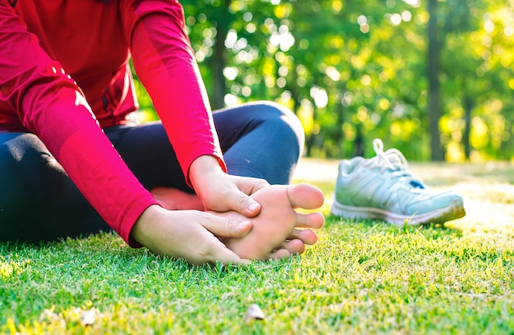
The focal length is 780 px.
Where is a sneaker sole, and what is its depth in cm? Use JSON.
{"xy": [399, 218], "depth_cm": 142.2}
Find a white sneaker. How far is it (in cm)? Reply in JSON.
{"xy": [389, 191], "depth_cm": 145.8}
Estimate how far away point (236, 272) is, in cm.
106.2
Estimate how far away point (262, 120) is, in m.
1.36
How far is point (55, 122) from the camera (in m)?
1.13
